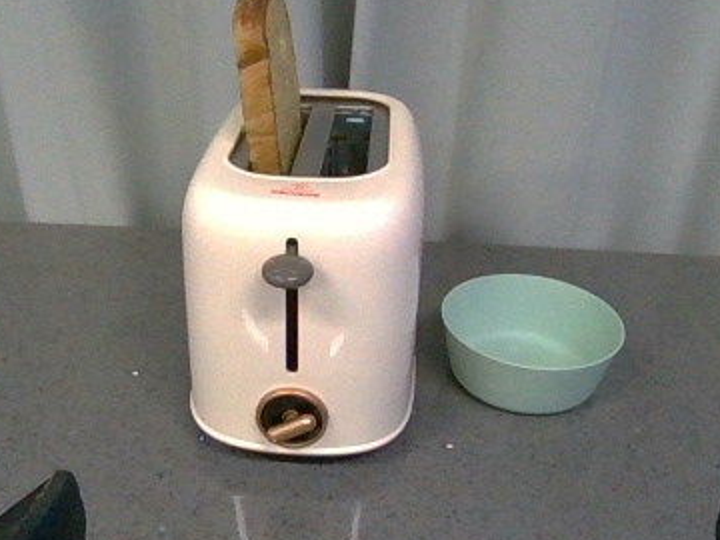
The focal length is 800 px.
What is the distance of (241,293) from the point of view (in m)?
0.400

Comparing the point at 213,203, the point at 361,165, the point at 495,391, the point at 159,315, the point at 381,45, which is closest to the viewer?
the point at 213,203

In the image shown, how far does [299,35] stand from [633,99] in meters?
0.277

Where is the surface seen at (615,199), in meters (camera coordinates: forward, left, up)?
(0.722, -0.224, 0.061)

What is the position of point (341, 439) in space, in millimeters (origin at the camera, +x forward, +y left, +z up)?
(437, 11, -94)

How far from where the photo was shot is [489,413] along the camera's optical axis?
0.516 m

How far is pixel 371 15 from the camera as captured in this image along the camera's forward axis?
0.630 m

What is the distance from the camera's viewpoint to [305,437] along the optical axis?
43.0 cm

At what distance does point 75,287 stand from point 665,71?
1.661ft

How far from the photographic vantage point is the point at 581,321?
1.860 ft

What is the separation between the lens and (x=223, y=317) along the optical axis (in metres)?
0.411

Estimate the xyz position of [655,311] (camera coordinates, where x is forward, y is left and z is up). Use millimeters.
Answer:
(654, -238, -34)

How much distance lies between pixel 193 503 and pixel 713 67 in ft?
1.718

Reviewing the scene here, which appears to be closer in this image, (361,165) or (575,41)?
(361,165)

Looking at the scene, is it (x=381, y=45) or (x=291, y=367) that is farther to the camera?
(x=381, y=45)

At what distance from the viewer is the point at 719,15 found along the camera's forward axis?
640 millimetres

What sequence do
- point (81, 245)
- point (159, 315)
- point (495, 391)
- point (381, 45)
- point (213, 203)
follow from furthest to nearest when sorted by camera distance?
point (81, 245) → point (381, 45) → point (159, 315) → point (495, 391) → point (213, 203)

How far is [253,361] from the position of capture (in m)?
0.417

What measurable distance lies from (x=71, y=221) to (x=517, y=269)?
0.416m

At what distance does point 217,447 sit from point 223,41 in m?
0.339

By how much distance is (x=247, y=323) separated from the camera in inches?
16.03

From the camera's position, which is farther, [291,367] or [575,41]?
[575,41]

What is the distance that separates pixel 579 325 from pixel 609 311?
30mm
